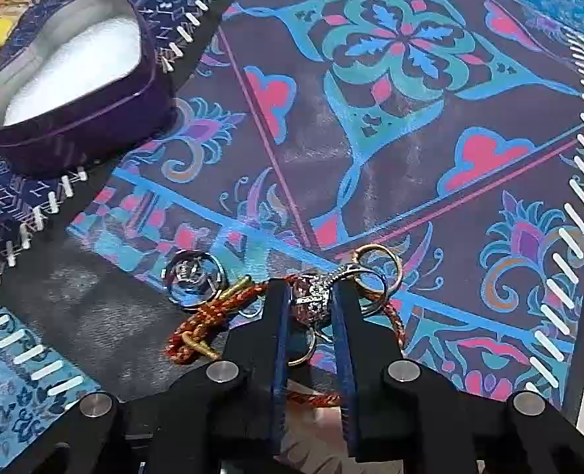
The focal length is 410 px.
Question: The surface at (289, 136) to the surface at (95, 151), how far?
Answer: 8.3 cm

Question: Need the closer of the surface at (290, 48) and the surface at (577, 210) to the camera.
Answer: the surface at (577, 210)

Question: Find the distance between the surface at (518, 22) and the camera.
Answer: 16.2 cm

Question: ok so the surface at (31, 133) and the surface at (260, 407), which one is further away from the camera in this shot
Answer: the surface at (31, 133)

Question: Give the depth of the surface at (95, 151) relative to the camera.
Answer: 15.6 cm

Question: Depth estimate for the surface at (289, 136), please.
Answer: 15.3 cm

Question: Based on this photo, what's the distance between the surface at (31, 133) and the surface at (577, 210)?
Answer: 21.6 cm

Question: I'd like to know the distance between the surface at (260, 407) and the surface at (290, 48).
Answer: 14.5 cm

